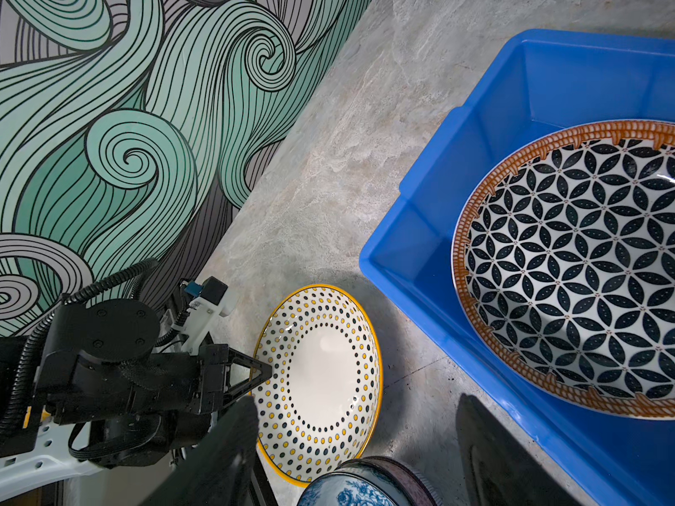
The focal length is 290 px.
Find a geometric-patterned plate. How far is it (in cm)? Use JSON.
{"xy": [600, 254], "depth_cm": 22.9}
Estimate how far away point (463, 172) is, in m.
0.288
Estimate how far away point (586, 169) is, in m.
0.244
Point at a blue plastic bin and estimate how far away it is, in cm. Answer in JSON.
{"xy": [561, 79], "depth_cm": 24.7}
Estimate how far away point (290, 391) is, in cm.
38.0
